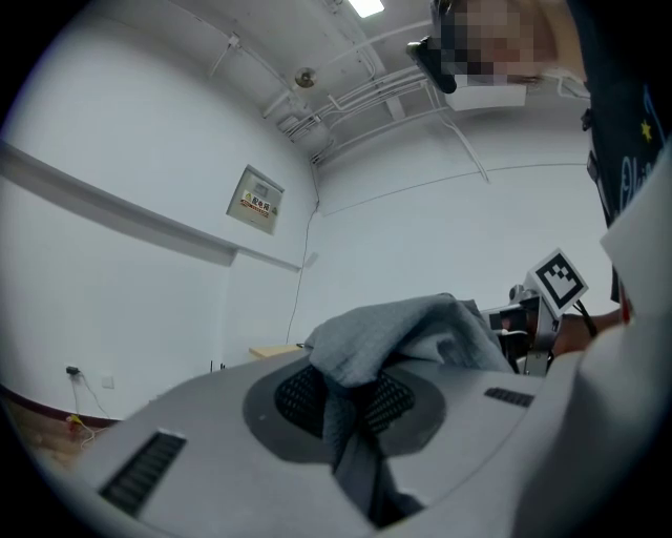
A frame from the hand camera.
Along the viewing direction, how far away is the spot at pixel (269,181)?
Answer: It's roughly 4.6 ft from the lens.
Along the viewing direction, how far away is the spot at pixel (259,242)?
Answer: It's roughly 4.1 ft from the lens.
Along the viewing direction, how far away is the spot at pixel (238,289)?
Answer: It's roughly 3.6 ft from the lens.
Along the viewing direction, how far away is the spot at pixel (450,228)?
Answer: It's roughly 3.3 ft from the lens.
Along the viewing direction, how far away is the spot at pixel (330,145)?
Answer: It's roughly 5.8 ft from the lens.
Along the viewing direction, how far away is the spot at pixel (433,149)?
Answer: It's roughly 4.0 ft from the lens.
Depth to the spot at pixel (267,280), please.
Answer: That's 4.3 ft.
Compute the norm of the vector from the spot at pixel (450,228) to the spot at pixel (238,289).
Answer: approx 5.5 ft
